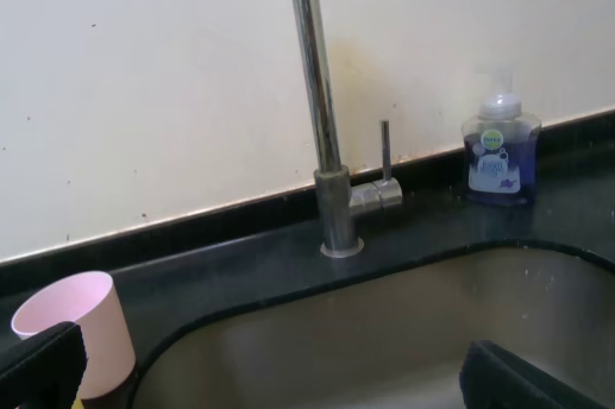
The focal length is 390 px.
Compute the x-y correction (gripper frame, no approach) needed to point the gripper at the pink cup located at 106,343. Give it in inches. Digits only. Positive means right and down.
[-5.3, +6.2]
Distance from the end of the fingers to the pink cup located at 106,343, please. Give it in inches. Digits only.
10.0
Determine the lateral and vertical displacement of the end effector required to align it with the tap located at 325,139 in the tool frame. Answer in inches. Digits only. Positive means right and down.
[+1.9, +1.8]
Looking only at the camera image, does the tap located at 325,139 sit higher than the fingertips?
yes
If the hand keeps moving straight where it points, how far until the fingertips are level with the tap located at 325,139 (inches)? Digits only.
12.8
